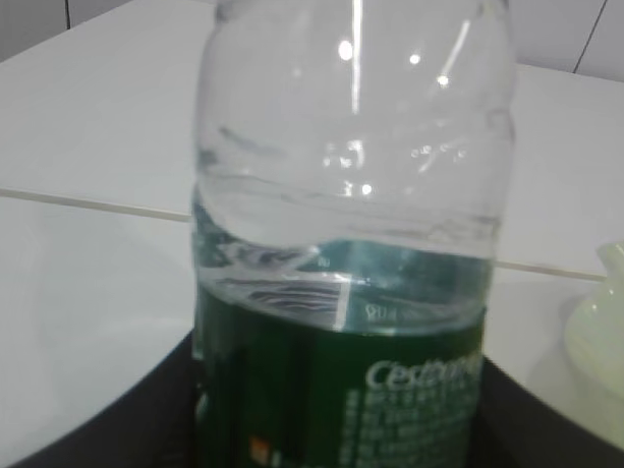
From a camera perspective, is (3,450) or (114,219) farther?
(114,219)

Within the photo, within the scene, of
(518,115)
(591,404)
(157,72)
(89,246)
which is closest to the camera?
(591,404)

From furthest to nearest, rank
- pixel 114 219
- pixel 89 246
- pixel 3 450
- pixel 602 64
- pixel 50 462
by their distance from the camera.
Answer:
pixel 602 64 > pixel 114 219 > pixel 89 246 > pixel 3 450 > pixel 50 462

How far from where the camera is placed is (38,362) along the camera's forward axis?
0.569 feet

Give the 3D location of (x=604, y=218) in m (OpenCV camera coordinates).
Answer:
(0.206, -0.011, 0.354)

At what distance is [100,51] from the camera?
0.48m

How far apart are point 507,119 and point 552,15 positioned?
36.1 centimetres

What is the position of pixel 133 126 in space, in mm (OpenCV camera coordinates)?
(-124, -75, 349)

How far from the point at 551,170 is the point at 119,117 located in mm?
343

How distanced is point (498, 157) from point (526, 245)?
0.445 ft

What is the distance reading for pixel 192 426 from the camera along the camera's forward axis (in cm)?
8.9

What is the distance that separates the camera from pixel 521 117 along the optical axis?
0.54 meters

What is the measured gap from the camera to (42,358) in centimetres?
17.5

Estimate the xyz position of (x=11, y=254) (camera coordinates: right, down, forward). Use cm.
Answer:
(-12.8, 0.9, 21.7)

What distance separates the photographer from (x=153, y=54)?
1.637ft

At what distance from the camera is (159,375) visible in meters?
0.09

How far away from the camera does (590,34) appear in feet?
2.48

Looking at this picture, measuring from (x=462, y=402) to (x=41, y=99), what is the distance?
1.235 feet

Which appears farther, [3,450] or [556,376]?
[556,376]

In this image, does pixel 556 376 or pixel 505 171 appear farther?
pixel 505 171

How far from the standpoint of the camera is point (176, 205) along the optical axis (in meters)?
0.27

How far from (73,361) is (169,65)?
0.37 metres

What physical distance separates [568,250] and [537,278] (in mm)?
48
